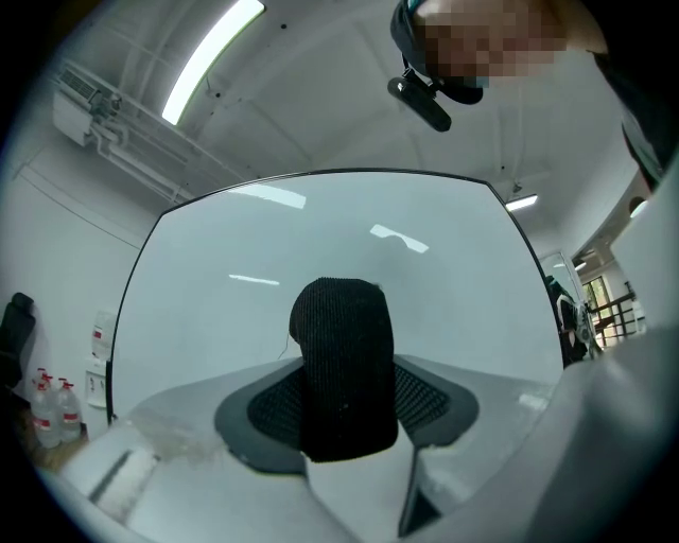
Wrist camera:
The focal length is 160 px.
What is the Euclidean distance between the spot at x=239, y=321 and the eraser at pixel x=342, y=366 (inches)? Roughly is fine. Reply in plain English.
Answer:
I get 9 inches.
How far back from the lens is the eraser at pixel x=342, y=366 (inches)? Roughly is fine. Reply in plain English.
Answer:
It's 3 inches away.
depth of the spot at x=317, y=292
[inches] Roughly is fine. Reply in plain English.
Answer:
It's roughly 4 inches from the lens.
